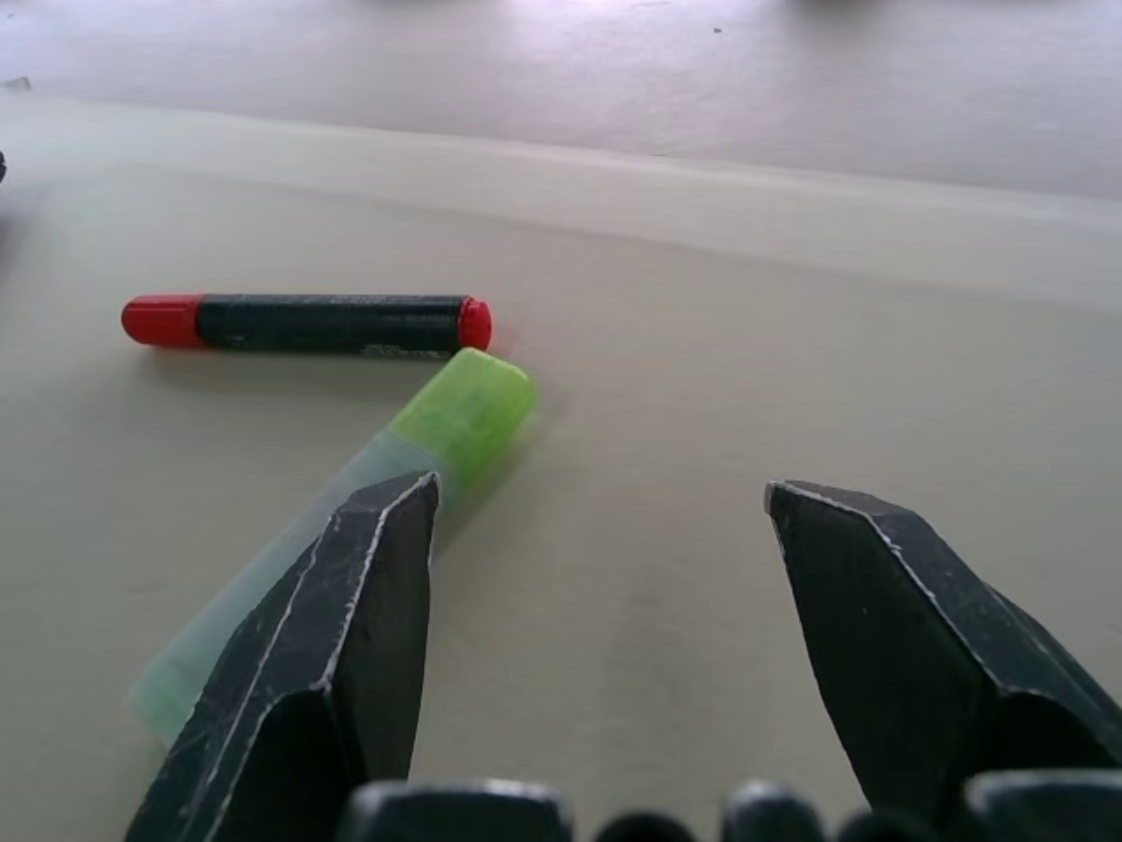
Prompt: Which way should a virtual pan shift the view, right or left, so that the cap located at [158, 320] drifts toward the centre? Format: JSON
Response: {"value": "left"}

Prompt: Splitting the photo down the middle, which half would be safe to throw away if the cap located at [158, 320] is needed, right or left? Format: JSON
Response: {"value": "right"}

